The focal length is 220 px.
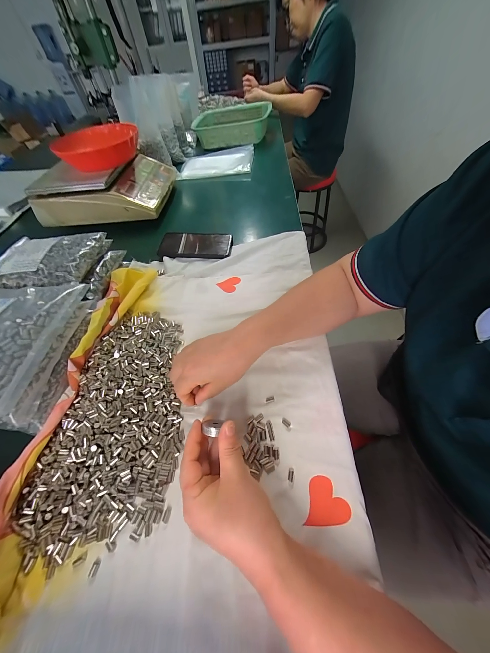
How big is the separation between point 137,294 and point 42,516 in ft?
1.036

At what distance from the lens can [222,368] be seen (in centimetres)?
25.9

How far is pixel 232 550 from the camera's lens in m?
0.173

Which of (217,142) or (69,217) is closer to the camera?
(69,217)

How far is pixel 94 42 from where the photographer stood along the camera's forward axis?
872 millimetres

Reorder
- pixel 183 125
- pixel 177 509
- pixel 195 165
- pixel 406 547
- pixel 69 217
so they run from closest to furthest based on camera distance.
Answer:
1. pixel 177 509
2. pixel 406 547
3. pixel 69 217
4. pixel 195 165
5. pixel 183 125

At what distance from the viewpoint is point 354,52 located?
0.928 m

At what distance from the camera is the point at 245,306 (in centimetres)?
39.2

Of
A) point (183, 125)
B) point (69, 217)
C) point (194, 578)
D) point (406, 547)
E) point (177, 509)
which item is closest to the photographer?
point (194, 578)

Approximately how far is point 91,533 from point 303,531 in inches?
8.68

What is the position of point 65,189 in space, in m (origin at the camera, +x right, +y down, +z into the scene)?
(-0.426, -0.325, 0.526)

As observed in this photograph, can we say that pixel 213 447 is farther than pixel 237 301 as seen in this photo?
No

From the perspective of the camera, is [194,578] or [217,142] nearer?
[194,578]

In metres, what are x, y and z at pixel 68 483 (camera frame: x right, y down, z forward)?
(-0.196, 0.175, 0.246)

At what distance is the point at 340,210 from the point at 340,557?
1.810m

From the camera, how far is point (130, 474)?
0.827 feet

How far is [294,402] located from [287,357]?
0.065 m

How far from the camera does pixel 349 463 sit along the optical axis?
248 millimetres

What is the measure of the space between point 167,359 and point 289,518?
0.820ft

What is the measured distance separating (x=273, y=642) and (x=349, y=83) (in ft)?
5.404

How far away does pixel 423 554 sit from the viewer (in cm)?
30.2

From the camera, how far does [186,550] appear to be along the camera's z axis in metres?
0.218

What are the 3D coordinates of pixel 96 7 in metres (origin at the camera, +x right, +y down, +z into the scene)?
(-0.575, -1.239, 0.857)
